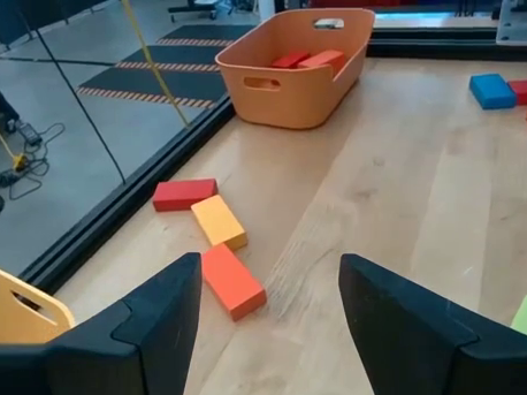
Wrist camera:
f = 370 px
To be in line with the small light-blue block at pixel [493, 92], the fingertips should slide 0.270 m to the right.
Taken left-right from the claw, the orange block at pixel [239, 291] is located 0.008 m to the left.
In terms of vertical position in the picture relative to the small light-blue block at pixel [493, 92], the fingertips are further down.
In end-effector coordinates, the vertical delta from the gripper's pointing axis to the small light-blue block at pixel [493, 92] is 0.039 m up.
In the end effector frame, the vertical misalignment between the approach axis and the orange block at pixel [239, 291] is 0.089 m down.
